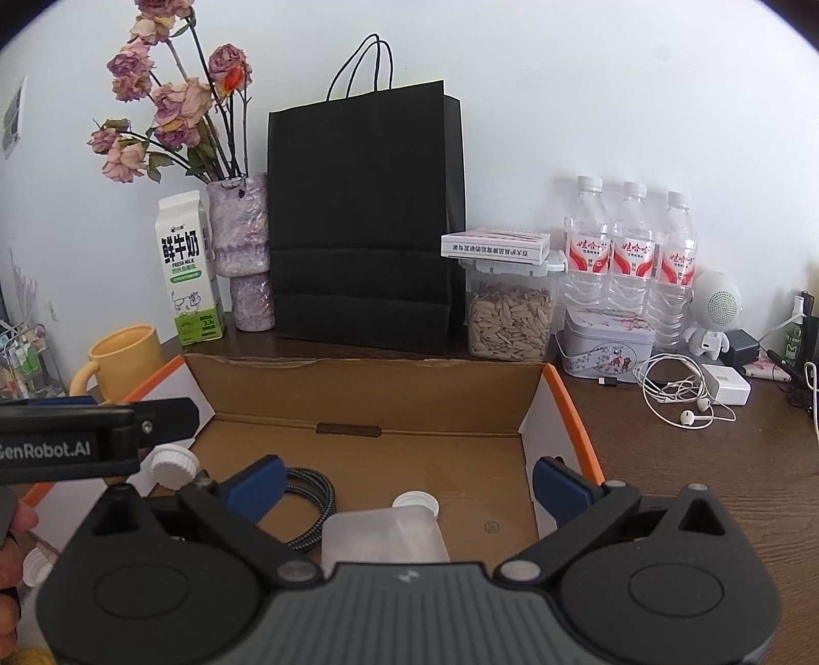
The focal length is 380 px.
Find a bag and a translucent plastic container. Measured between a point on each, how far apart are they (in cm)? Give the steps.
Bag: pixel (365, 176), depth ≈ 40.4 cm
Translucent plastic container: pixel (513, 298), depth ≈ 40.9 cm
Gap across the image ≈ 22.3 cm
Depth gap = 40.9 − 40.4 = 0.5 cm
Distance = √(gap across the image² + depth gap²) = √(22.3² + 0.5²) = 22.3 cm
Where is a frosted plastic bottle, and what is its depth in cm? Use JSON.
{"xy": [669, 292], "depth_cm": 40.2}
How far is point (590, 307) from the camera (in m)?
0.439
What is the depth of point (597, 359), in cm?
38.4
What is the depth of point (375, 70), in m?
0.406
